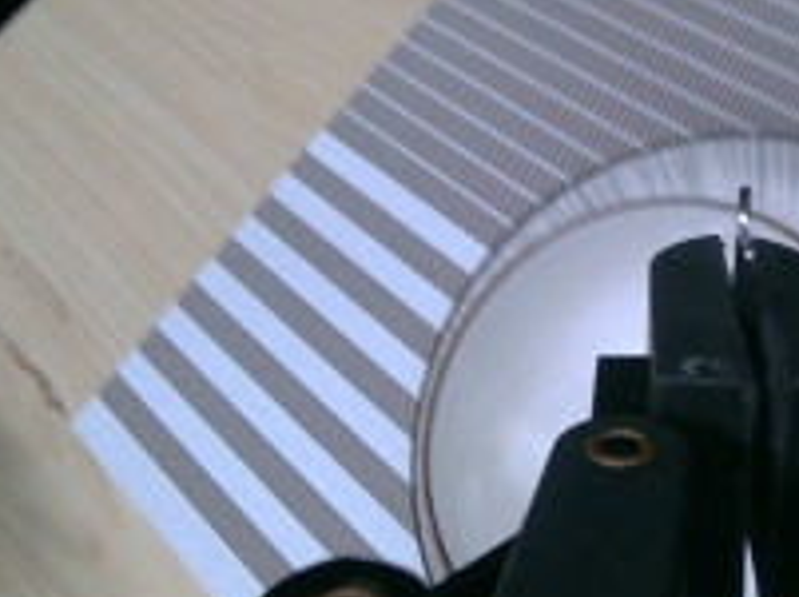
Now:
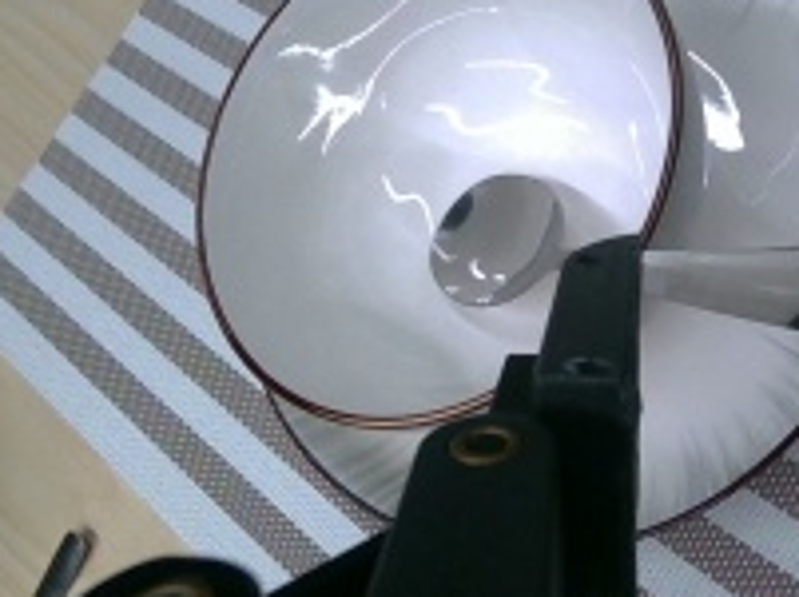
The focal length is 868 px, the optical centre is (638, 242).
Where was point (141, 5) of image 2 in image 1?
[291, 164]
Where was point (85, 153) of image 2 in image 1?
[225, 301]
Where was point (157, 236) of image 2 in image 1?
[295, 398]
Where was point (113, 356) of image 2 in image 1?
[245, 514]
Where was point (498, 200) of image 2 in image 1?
hidden
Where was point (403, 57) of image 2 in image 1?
[607, 313]
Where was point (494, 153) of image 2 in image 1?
hidden
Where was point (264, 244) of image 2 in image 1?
[476, 484]
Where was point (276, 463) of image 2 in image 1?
out of view
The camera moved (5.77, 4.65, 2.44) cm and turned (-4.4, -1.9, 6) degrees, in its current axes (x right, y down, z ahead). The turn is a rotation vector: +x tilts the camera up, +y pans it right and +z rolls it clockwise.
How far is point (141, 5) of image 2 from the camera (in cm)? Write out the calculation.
Same point in image 1: (291, 164)
Lens distortion: small
Without the rotation = (291, 164) rotated by (4.4, 1.9, -6) degrees = (312, 133)
Parallax in x = 312 − 141 = 171 px
Pixels from centre = 312 − 638 = -326 px
Depth = (focal length × move right − pixels from centre × move ahead) / parallax = (868 × 5.77 − (-326) × 2.44) / 171 = (5008.36 − (-795.44)) / 171 = 5803.8 / 171 = 33.9 cm
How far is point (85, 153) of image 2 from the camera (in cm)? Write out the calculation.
Same point in image 1: (225, 301)
Lens distortion: small
Without the rotation = (225, 301) rotated by (4.4, 1.9, -6) degrees = (266, 275)
Parallax in x = 266 − 85 = 181 px
Pixels from centre = 266 − 638 = -372 px
Depth = (focal length × move right − pixels from centre × move ahead) / parallax = (868 × 5.77 − (-372) × 2.44) / 181 = (5008.36 − (-907.68)) / 181 = 5916.04 / 181 = 32.7 cm
